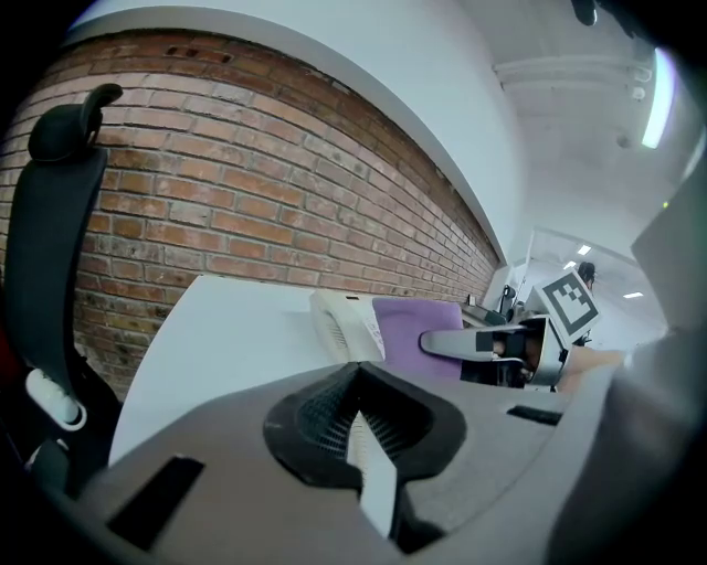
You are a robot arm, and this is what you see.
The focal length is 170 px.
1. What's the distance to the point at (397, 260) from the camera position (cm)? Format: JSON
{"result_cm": 77.4}
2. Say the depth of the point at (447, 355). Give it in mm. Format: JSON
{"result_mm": 151}
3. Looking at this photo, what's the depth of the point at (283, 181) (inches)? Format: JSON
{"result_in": 16.2}
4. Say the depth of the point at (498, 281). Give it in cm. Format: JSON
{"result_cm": 211.2}
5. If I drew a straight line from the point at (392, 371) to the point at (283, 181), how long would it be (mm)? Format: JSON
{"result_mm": 519}
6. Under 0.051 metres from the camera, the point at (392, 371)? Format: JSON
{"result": false}
